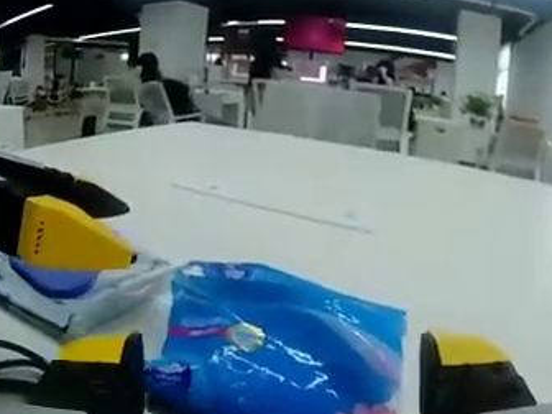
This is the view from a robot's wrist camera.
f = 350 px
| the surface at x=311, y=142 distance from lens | 39.0 in |
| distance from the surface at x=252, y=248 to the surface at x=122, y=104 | 125.3 in |
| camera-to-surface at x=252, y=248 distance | 13.8 in |
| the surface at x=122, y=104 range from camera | 118.0 in |
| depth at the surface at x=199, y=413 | 5.7 in |
